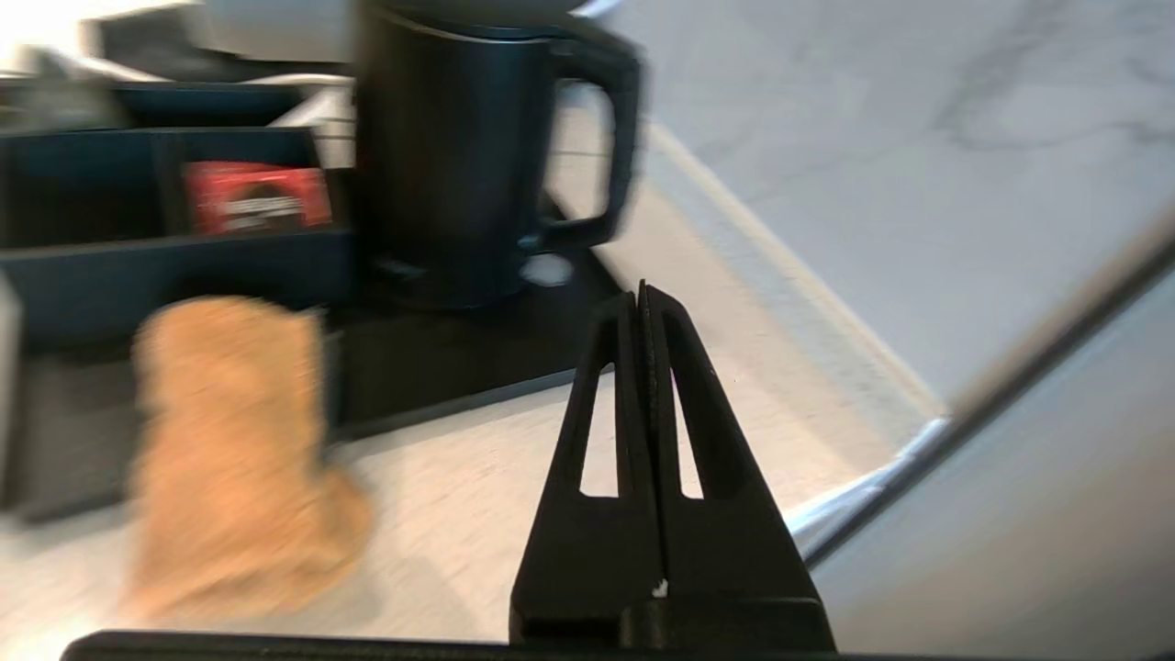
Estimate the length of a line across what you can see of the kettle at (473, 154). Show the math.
True span ≈ 16.4 cm
Opposite edges: (356, 154), (633, 154)
Apparent span = 633 − 356 = 277 px
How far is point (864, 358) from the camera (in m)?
0.422
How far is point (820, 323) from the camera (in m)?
0.454
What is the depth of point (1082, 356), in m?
0.312
